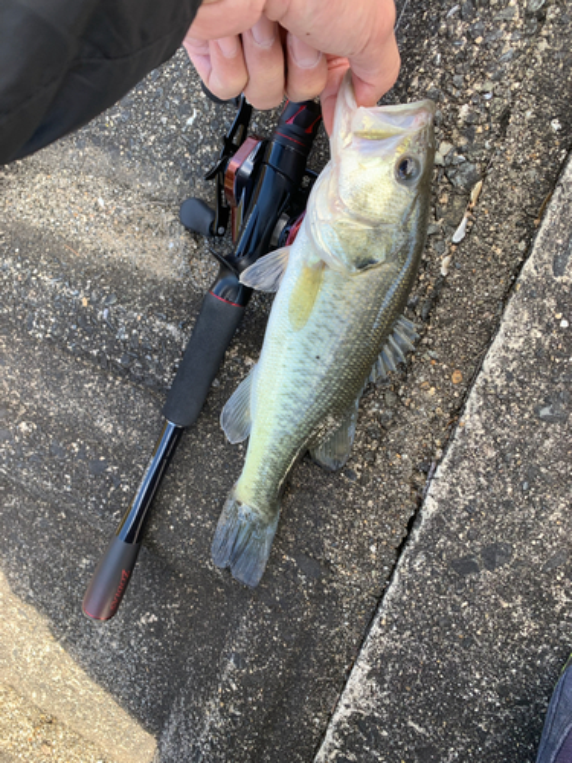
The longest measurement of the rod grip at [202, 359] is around 92 mm.
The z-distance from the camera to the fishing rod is 329 mm.
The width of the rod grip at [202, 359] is 25 mm.
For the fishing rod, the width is 25 mm.
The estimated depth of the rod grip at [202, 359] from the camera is 361 mm.
